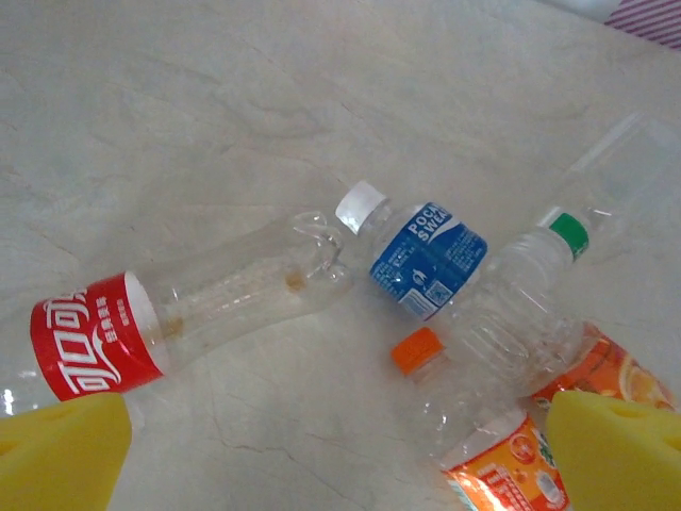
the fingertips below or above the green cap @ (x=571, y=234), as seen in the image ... below
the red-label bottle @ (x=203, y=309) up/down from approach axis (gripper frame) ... down 0.077m
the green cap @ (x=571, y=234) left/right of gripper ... right
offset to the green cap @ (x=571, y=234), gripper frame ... right 0.155m, then down 0.034m, then forward 0.182m
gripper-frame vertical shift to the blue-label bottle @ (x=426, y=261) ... down 0.033m
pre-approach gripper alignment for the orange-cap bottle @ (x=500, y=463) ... right 0.084m, then down 0.114m
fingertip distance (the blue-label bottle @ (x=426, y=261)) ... 0.156m
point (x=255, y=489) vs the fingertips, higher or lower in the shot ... lower
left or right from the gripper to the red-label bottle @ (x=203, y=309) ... left
